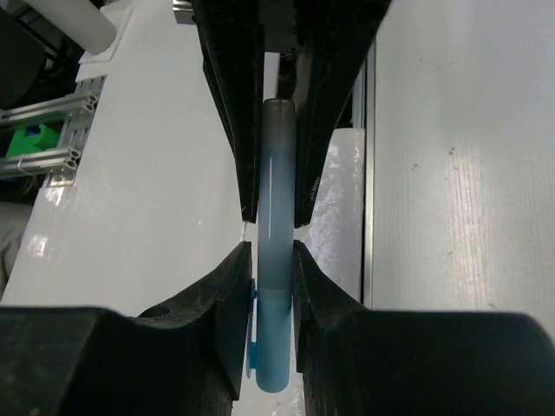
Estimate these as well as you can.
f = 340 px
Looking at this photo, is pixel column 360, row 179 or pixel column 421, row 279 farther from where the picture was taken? pixel column 360, row 179
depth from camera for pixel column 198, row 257 about 44.9 cm
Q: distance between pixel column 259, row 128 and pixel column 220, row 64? about 2.6 cm
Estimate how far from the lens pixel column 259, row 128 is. about 12.1 cm
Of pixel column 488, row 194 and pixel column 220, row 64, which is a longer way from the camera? pixel column 488, row 194
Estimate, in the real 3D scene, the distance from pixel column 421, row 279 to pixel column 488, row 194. about 11.0 cm
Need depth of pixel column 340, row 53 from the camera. about 10.5 cm
